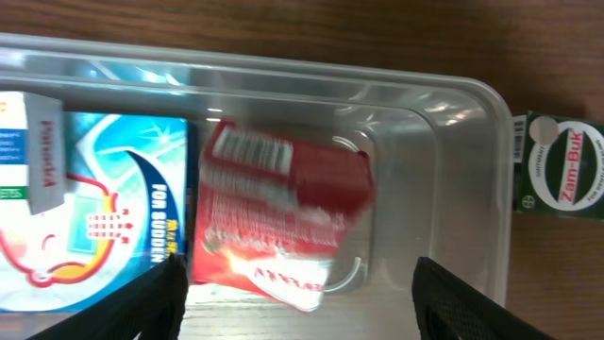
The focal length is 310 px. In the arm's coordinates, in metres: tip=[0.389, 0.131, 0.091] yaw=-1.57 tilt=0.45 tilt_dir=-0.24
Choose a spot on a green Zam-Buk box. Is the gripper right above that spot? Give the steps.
Green Zam-Buk box: at (559, 151)
Where the gripper would land: (287, 243)
Error right in the picture ≈ 0.169 m
Error up in the picture ≈ 0.047 m
Picture right, in the arm's axes = (cos(yaw), sin(yaw)) = (cos(-1.57), sin(-1.57)) = (0.001, -1.000)
Picture up, in the arm's axes = (-sin(yaw), cos(yaw)) = (1.000, 0.001)
Move = error right * picture right + error up * picture up = 0.169 * (0.001, -1.000) + 0.047 * (1.000, 0.001) = (0.047, -0.169) m
Goal = tip + move = (0.389, 0.131) + (0.047, -0.169) = (0.436, -0.038) m
Length of the move = sqrt(0.047^2 + (-0.169)^2) = 0.175 m
Lined up (within 0.02 m)? 0.175 >= 0.02, so no
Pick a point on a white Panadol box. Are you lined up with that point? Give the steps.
White Panadol box: at (32, 154)
Where the gripper would land: (287, 243)
Error right in the picture ≈ -0.107 m
Error up in the picture ≈ 0.041 m
Picture right, in the arm's axes = (cos(yaw), sin(yaw)) = (cos(-1.57), sin(-1.57)) = (0.001, -1.000)
Picture up, in the arm's axes = (-sin(yaw), cos(yaw)) = (1.000, 0.001)
Move = error right * picture right + error up * picture up = -0.107 * (0.001, -1.000) + 0.041 * (1.000, 0.001) = (0.041, 0.107) m
Goal = tip + move = (0.389, 0.131) + (0.041, 0.107) = (0.430, 0.238) m
Length of the move = sqrt(0.041^2 + 0.107^2) = 0.115 m
Lined up (within 0.02 m)? 0.115 >= 0.02, so no
